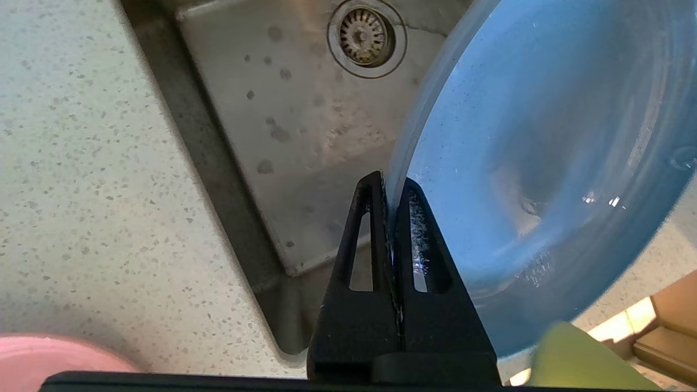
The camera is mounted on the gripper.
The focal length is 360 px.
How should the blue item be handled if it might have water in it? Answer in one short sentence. Grip its rim firmly and keep it level unless you mean to pour it out over the sink.
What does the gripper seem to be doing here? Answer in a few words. Holding a blue bowl near a sink
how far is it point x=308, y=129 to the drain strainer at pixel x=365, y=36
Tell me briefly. My estimate is 165 mm.
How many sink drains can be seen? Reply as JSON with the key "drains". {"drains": 1}
